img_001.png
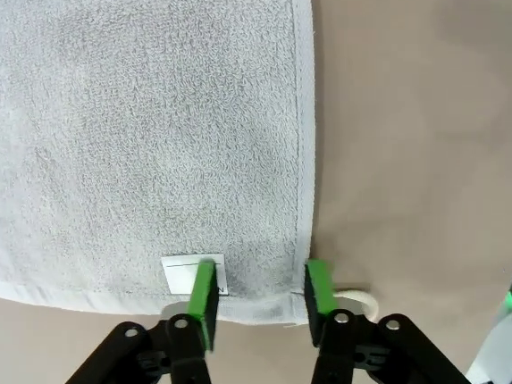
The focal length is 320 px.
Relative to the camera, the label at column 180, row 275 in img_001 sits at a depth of 15.9 cm.
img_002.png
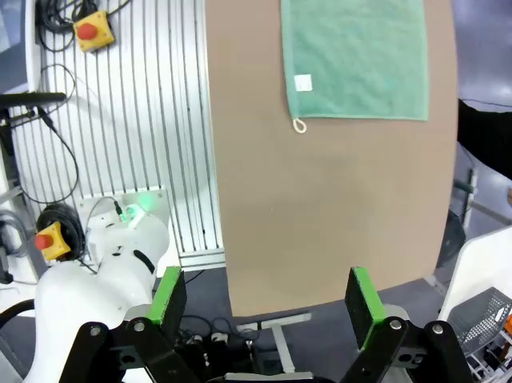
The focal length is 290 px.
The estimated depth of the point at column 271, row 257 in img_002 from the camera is 61.9 cm.
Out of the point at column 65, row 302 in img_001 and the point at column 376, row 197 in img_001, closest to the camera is the point at column 376, row 197 in img_001.
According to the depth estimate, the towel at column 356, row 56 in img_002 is 51.1 cm from the camera.
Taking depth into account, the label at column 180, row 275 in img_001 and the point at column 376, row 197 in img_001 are 10.3 cm apart.
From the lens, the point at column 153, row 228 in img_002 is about 64.1 cm away.
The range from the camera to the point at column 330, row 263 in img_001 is 15.4 cm.
